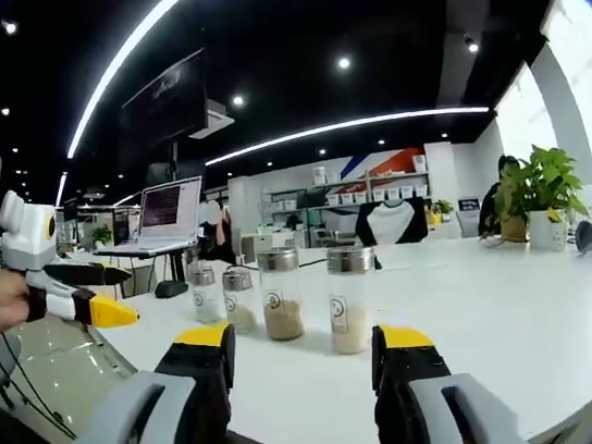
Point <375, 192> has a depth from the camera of 5.05 m.
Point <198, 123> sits 0.68 m from the camera.
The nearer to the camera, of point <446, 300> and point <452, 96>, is point <446, 300>.
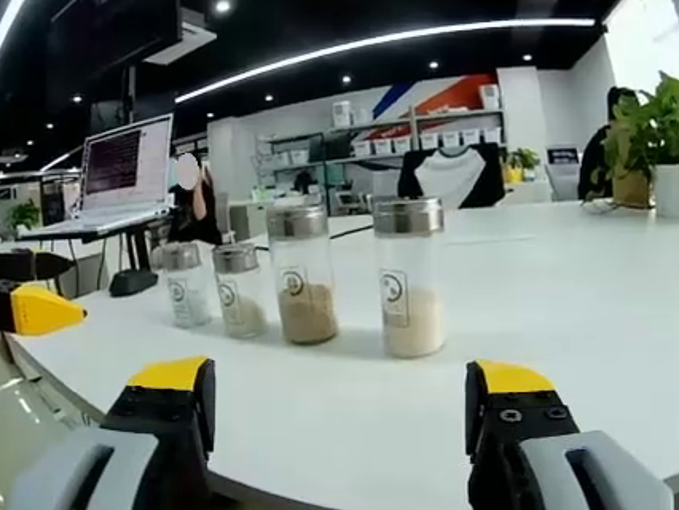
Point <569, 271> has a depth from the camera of 0.38 m.
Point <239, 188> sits 5.42 m from the camera.
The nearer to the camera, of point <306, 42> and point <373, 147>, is point <306, 42>.
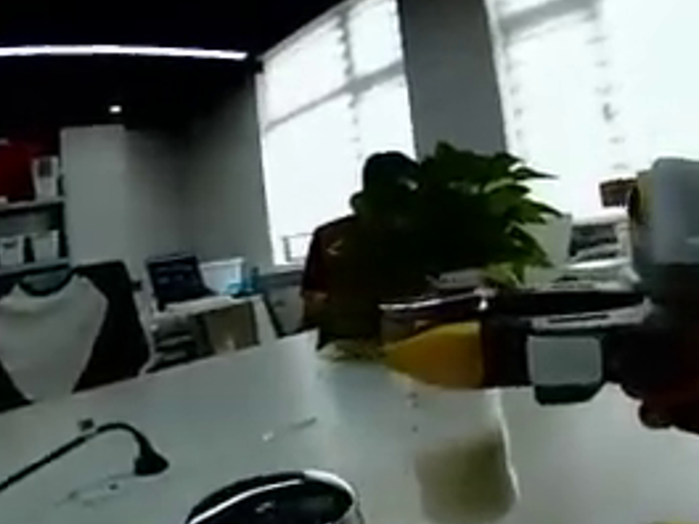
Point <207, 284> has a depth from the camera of 3.57 m.
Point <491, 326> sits 0.23 m from the camera.
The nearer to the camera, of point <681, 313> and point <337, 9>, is point <681, 313>.
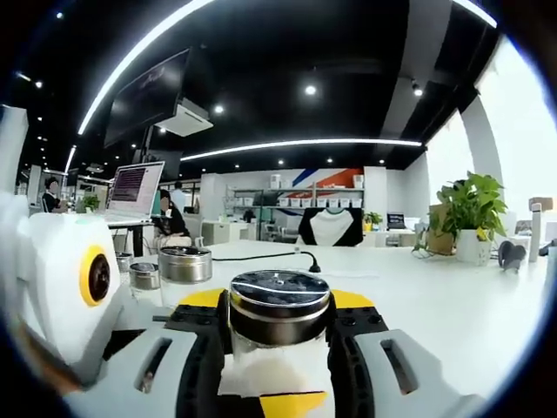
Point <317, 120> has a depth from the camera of 3.36 m.
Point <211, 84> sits 2.35 m from the camera.
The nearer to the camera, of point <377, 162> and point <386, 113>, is point <386, 113>.
